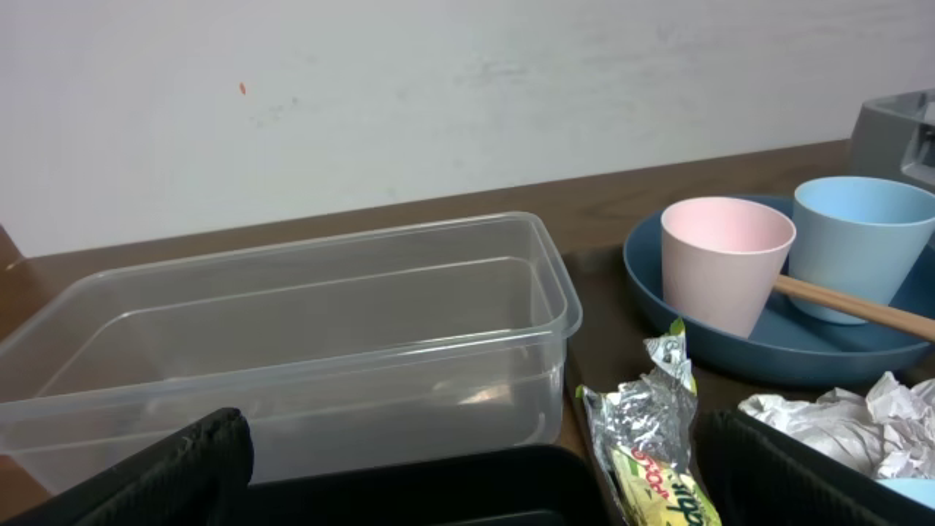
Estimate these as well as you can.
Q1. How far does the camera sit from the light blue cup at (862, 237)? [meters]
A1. approx. 0.281 m

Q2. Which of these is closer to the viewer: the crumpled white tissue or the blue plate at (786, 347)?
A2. the crumpled white tissue

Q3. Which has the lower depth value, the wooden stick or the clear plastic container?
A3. the wooden stick

